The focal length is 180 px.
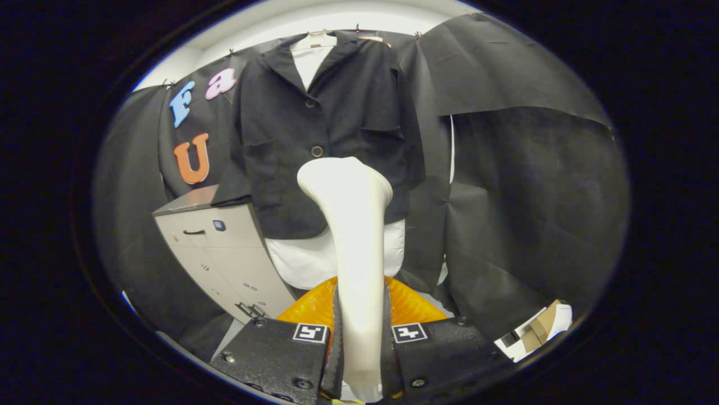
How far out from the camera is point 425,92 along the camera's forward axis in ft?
2.417

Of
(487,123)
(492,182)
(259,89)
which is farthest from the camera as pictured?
(492,182)

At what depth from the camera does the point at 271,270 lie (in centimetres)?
48.6

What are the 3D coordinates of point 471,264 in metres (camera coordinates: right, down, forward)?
(0.582, 0.367, 0.809)

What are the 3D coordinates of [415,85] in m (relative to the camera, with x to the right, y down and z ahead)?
(0.282, -0.752, 0.751)

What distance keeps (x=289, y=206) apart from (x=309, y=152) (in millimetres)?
135

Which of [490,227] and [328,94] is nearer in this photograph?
[328,94]

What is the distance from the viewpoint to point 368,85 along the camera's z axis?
1.035 feet

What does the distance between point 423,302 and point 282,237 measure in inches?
14.14

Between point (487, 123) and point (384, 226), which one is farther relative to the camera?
point (487, 123)

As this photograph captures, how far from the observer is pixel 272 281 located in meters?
0.508

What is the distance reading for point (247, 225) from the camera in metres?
0.398

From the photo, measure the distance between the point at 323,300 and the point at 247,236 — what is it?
42.9 cm

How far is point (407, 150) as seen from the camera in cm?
43.2

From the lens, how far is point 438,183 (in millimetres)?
916

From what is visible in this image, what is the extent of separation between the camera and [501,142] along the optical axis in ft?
1.726

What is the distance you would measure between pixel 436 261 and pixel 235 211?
44.67 inches
